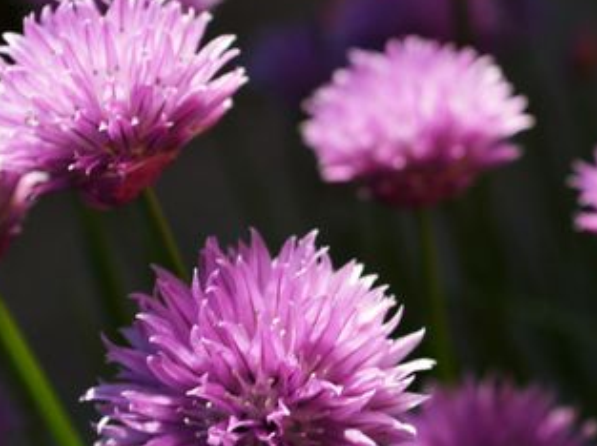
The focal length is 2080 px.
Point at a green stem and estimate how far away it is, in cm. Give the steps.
Location: (435, 300)
Edges: (422, 210), (447, 380)
Apparent span = sqrt((447 - 422)^2 + (380 - 210)^2) = 172 px
Physical span ≈ 2.4 cm
Depth = focal length * physical span / apparent span = 2080 * 2.4 / 172 = 29.0 cm
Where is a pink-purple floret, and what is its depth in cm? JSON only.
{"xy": [258, 389], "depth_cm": 22.3}
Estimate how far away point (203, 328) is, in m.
0.219
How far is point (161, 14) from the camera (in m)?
0.227
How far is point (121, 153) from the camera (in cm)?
23.1
